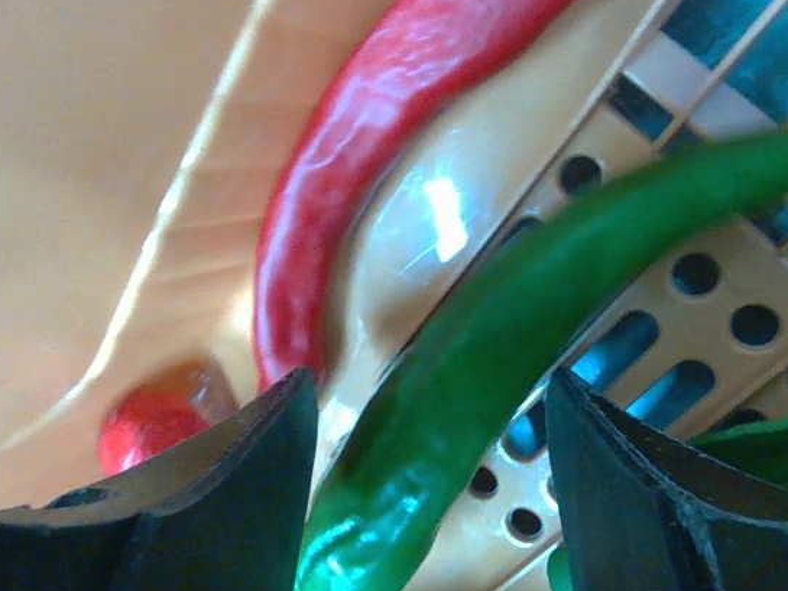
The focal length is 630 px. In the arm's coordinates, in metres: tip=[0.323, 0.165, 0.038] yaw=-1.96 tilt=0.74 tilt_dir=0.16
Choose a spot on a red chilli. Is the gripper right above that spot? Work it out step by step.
Red chilli: pixel (477, 7)
Spot straight below the gripper: (431, 380)
Offset right in the image ~ 0.016 m
Offset up in the image ~ 0.078 m
Image right, in the arm's axes = (cos(yaw), sin(yaw)) = (cos(-1.96), sin(-1.96)) = (-0.379, -0.925)
Image up, in the arm's axes = (-sin(yaw), cos(yaw)) = (0.925, -0.379)
Move = offset right * image right + offset up * image up = 0.016 * (-0.379, -0.925) + 0.078 * (0.925, -0.379) = (0.066, -0.044) m
Target = tip + move = (0.323, 0.165) + (0.066, -0.044) = (0.389, 0.121) m
Distance to move = sqrt(0.066**2 + (-0.044)**2) = 0.079 m
Lined up (within 0.02 m)? 0.079 >= 0.02, so no
